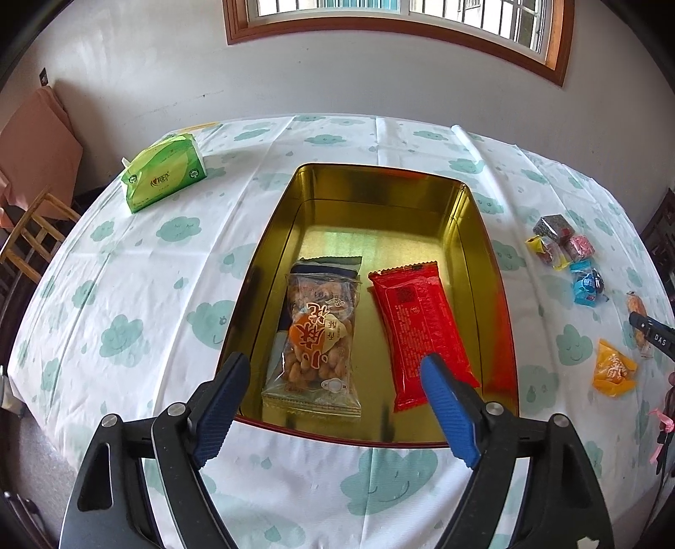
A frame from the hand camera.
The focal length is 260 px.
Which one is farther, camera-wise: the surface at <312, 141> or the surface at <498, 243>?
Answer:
The surface at <312, 141> is deeper.
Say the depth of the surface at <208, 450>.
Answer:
The camera is 63 millimeters from the surface at <208, 450>.
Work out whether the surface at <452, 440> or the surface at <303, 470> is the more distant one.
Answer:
The surface at <303, 470>, it's more distant.
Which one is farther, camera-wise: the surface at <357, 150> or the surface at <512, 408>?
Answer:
the surface at <357, 150>
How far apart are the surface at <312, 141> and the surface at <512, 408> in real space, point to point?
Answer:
It comes to 431 millimeters.
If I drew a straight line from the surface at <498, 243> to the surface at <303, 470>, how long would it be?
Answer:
roughly 284 millimeters
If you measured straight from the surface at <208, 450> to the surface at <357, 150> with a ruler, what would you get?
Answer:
Looks like 399 millimeters.
